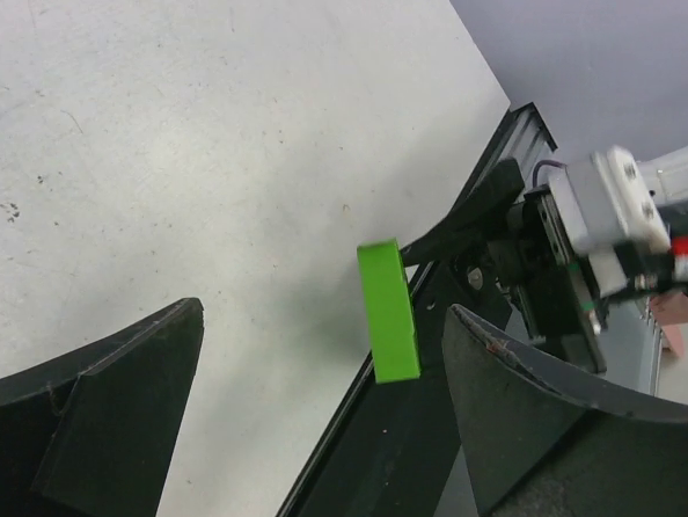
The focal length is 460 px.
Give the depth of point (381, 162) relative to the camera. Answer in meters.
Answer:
About 0.485 m.
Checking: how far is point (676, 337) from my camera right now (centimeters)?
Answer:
241.0 cm, roughly.
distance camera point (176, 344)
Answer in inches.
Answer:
Its depth is about 4.9 in.
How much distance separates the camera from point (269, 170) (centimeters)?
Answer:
I'd estimate 38.8 cm.
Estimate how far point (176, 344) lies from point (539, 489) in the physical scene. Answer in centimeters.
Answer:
9.4 cm or so.
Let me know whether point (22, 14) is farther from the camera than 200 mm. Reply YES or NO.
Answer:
YES
